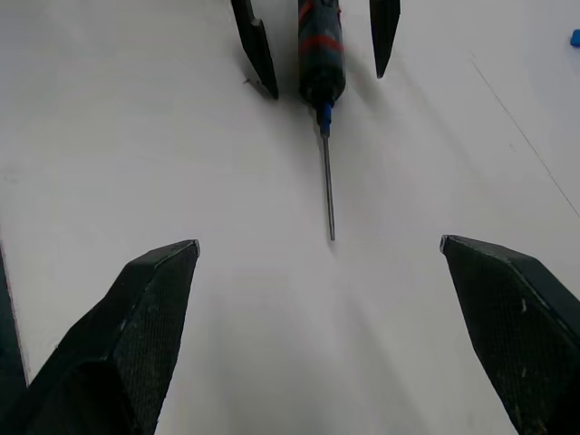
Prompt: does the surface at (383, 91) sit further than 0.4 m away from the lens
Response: no

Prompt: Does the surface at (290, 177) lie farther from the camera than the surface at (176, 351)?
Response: yes

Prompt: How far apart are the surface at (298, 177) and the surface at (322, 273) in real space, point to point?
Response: 0.067 m

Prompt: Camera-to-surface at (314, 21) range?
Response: 0.256 m

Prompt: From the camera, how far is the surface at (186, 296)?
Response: 0.093 m

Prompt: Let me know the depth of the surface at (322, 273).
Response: 0.218 m

